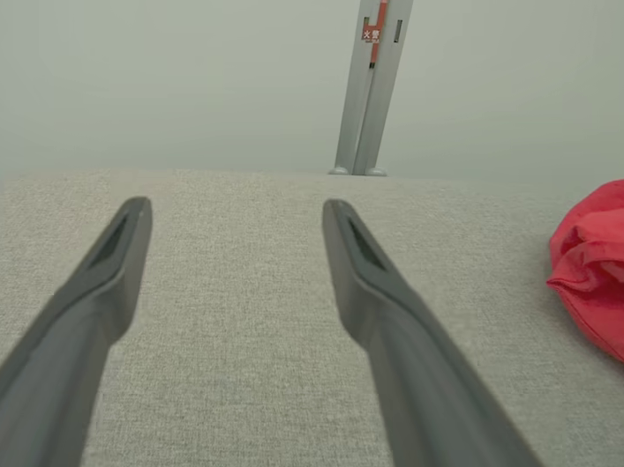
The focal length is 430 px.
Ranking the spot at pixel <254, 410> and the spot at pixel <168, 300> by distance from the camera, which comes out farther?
The spot at pixel <168, 300>, by depth.
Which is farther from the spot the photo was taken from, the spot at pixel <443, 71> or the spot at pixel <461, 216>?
My answer is the spot at pixel <443, 71>.
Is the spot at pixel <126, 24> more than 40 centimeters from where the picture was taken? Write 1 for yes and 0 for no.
1
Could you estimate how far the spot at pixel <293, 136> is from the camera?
Depth: 75.8 centimeters.
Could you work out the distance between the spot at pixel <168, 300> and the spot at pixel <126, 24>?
roughly 52.9 centimeters
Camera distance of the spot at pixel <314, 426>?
22.9 centimeters or so.
